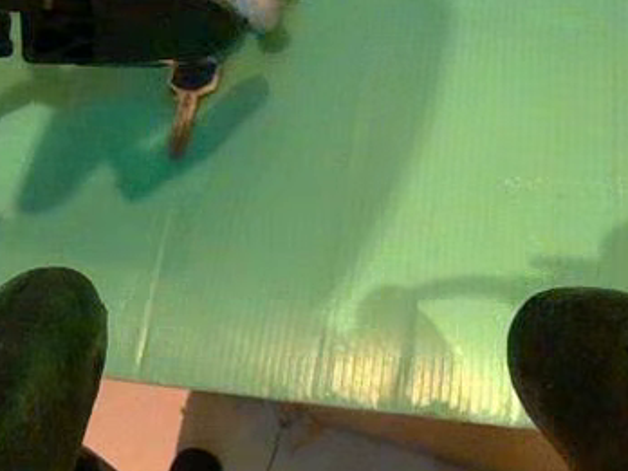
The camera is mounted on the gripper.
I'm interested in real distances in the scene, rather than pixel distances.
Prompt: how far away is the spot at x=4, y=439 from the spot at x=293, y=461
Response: approximately 713 mm

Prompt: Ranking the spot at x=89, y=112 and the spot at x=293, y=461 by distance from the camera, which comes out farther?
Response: the spot at x=293, y=461

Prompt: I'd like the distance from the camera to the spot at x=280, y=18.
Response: approximately 284 mm

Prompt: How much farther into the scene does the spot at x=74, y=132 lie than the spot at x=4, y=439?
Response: approximately 220 mm

